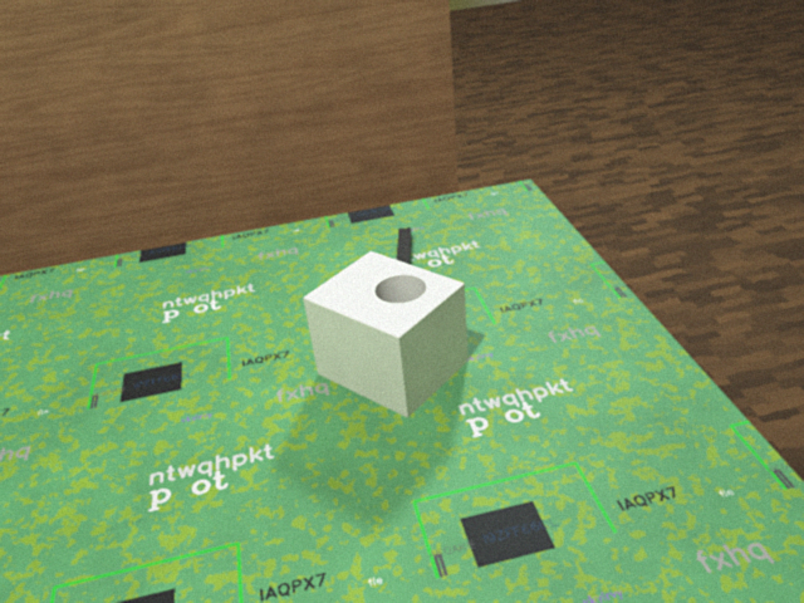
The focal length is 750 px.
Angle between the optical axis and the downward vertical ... 56 deg
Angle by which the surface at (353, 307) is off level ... 0 deg
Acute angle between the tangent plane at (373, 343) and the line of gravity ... 0 deg
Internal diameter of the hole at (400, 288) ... 3.0 cm
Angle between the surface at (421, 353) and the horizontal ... 90 deg
